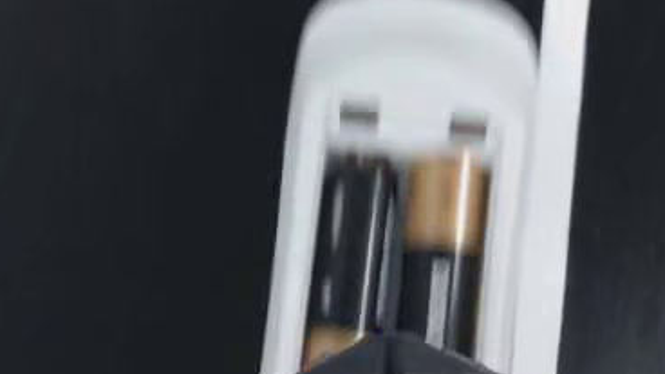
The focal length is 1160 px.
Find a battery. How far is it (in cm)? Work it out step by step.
Location: (447, 206)
Edge pixels: (405, 247), (480, 254)
Span in pixels = sqrt((480 - 405)^2 + (254 - 247)^2) = 75 px
Physical span: about 1.4 cm
Distance = focal length * physical span / span in pixels = 1160 * 1.4 / 75 = 21.7 cm
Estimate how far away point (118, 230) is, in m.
0.23
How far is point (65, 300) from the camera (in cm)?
23.2
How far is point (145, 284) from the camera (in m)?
0.23
